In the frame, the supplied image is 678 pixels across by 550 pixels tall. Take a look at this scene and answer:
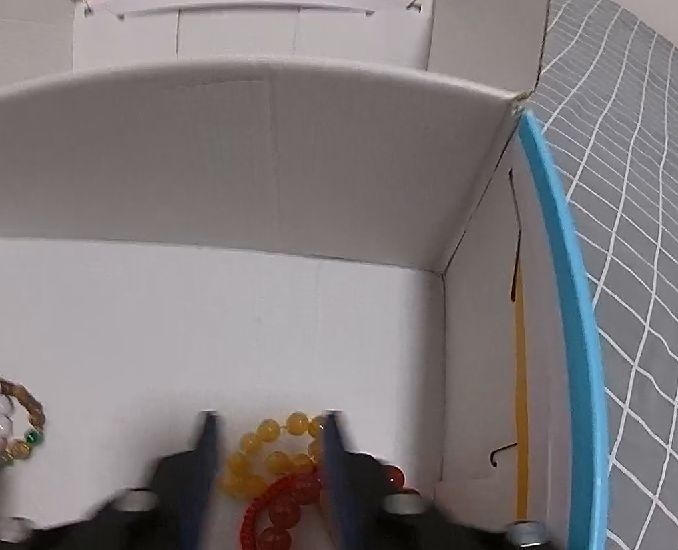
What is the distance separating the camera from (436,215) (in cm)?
19.2

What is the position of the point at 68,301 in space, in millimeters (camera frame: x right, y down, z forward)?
(-158, 12, 204)

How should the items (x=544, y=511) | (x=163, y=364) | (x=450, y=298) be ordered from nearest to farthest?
(x=544, y=511) < (x=163, y=364) < (x=450, y=298)

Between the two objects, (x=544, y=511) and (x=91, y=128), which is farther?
(x=91, y=128)

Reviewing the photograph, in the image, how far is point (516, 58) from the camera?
0.471 ft

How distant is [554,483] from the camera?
0.082 meters

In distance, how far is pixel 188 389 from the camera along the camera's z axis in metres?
0.186

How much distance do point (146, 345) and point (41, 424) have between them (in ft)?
0.242

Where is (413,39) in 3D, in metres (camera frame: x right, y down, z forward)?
(0.073, -0.212, 0.323)

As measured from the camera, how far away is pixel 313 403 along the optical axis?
0.616 ft

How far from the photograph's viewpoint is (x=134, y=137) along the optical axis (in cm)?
15.8

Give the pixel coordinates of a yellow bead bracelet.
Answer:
[271,450]

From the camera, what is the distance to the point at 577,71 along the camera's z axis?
49.3cm

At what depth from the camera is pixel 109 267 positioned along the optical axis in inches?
8.58

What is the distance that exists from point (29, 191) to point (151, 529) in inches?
8.32

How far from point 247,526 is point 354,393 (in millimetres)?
80

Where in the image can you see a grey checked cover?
(665, 237)

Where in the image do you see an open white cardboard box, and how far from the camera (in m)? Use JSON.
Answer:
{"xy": [197, 317], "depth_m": 0.206}

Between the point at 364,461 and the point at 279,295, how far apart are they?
0.134 m

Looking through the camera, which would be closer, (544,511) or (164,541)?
(164,541)
